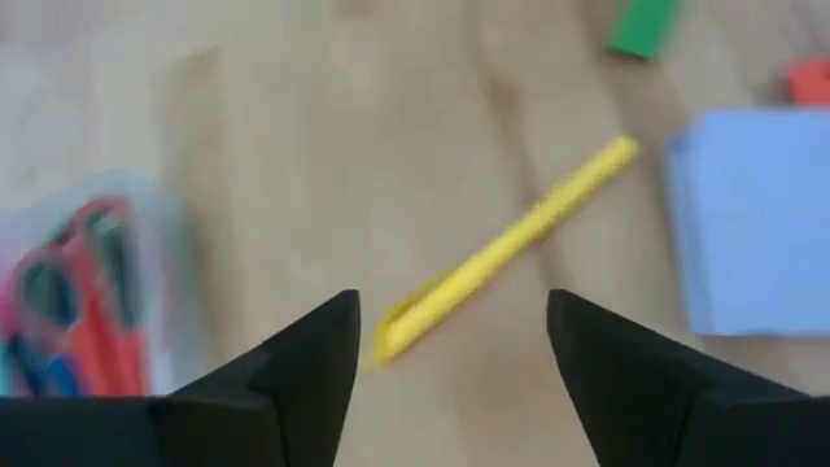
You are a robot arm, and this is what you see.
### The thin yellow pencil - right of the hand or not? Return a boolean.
true

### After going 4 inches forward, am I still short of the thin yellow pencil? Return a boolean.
false

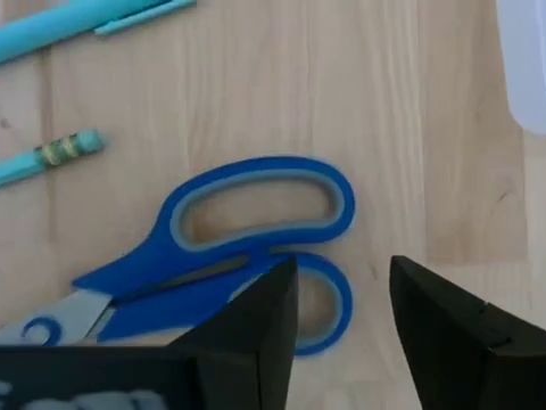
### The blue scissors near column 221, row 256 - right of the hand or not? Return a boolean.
false

